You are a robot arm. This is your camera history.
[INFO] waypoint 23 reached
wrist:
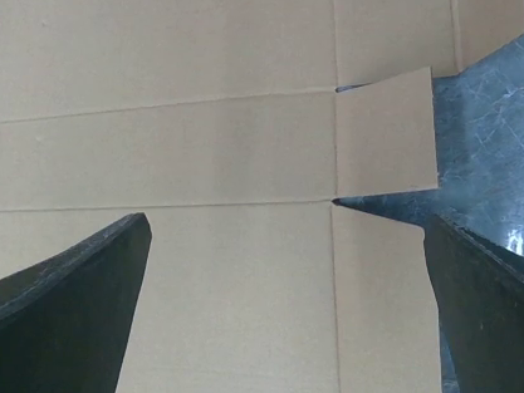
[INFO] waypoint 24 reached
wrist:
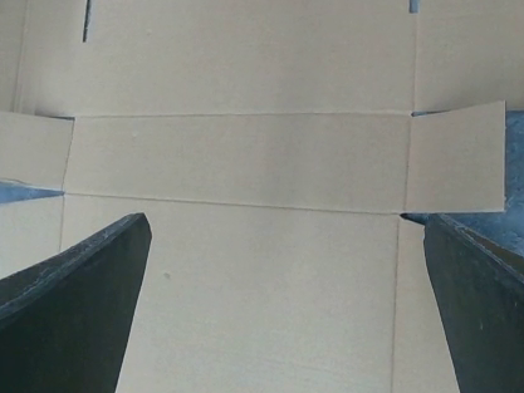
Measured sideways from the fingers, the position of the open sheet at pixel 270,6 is 1.1 centimeters to the left.
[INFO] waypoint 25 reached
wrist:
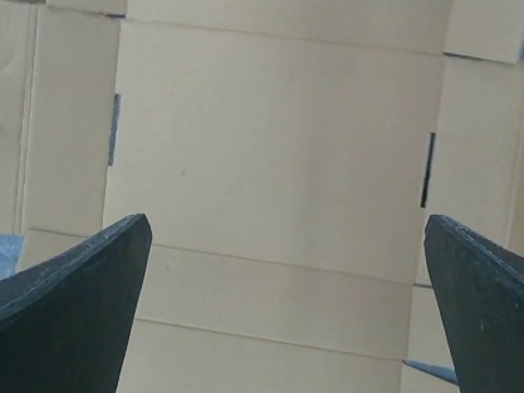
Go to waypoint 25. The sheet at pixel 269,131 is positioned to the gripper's left.
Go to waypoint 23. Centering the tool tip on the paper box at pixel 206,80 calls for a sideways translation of 4.6 centimeters to the left.
